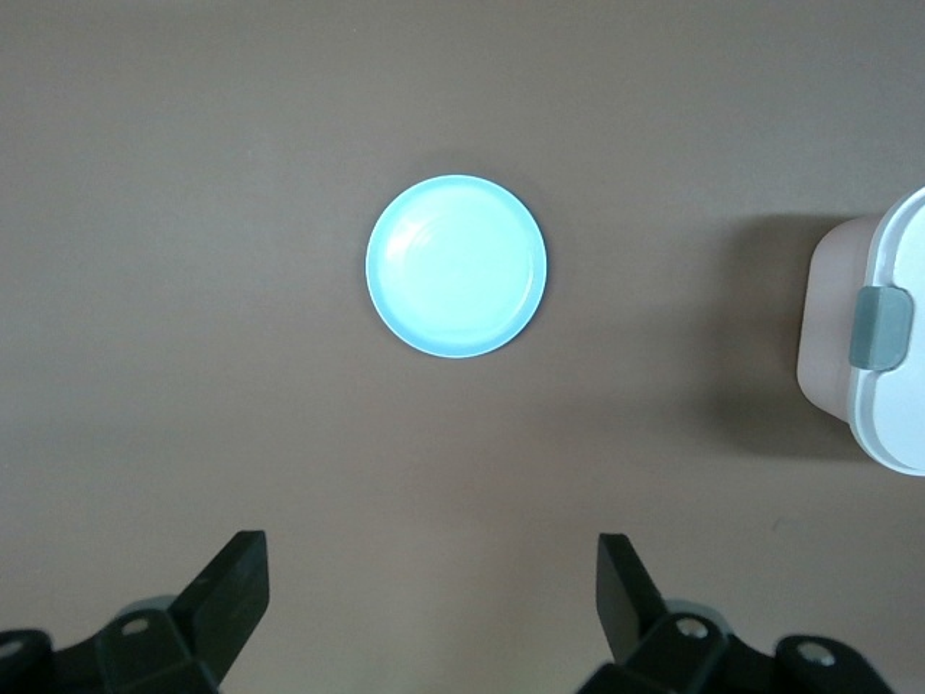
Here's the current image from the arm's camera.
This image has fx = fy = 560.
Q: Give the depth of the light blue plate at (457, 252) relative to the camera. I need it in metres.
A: 0.580 metres.
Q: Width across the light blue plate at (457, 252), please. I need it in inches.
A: 7.2 inches.
